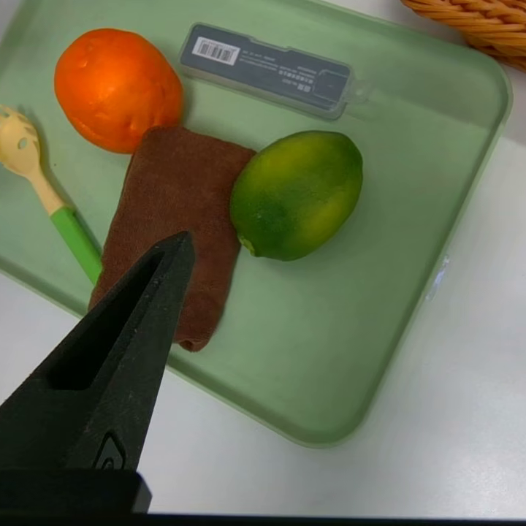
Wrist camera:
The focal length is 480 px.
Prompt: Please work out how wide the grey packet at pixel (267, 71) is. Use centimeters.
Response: Somewhere near 3.7 cm.

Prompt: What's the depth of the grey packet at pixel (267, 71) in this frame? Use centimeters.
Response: 32.1 cm, roughly.

